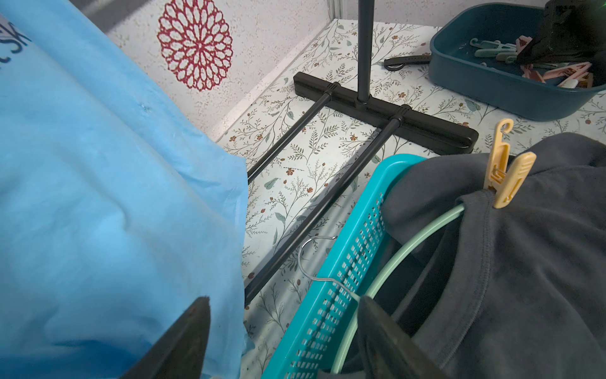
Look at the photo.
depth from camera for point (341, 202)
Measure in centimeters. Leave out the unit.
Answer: 36
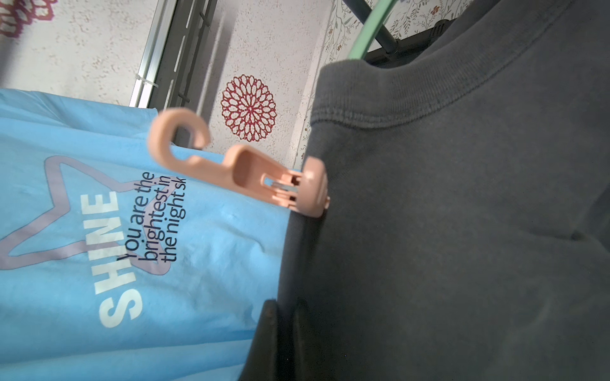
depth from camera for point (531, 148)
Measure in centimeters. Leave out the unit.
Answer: 8
